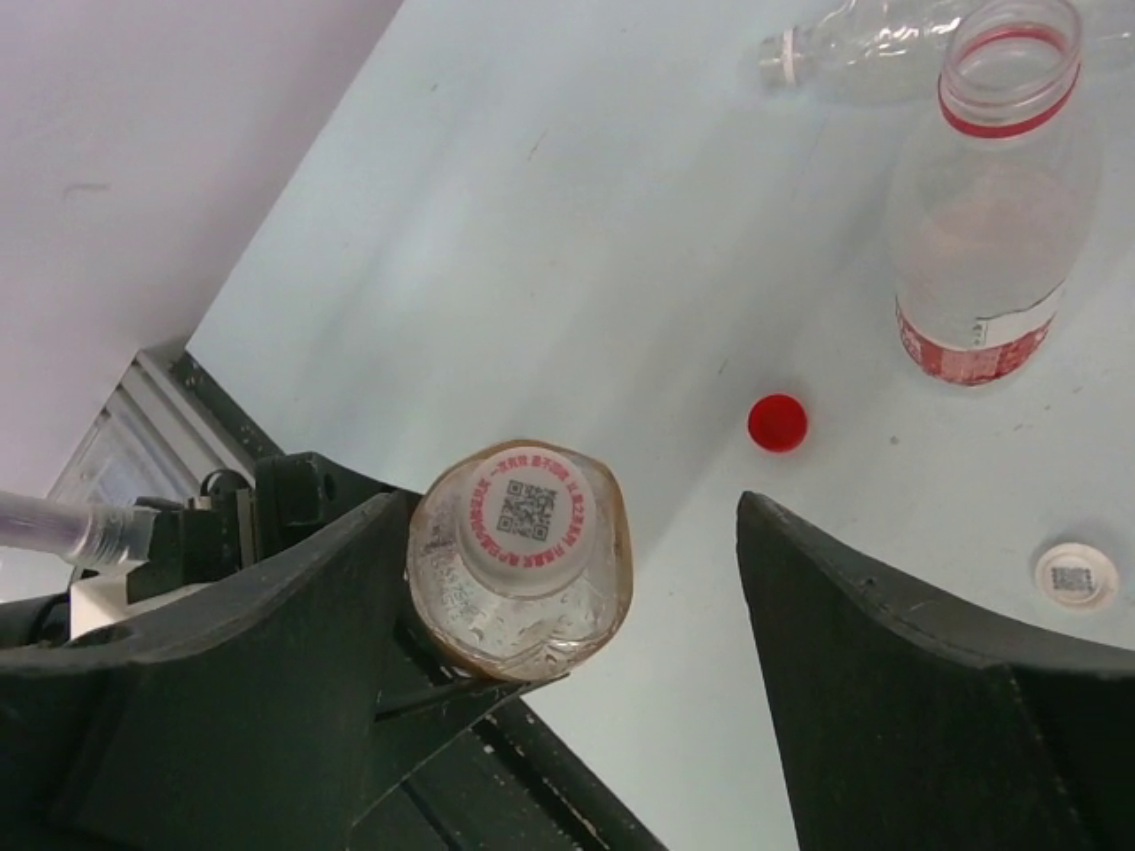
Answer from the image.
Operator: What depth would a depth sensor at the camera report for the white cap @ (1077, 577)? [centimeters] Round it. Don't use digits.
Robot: thirty-one centimetres
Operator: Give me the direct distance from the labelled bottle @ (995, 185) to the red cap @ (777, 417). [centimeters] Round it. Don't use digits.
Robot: twenty centimetres
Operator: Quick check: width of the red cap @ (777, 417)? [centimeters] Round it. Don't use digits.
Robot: three centimetres
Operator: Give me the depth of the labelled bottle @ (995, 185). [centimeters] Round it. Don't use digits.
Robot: twenty centimetres
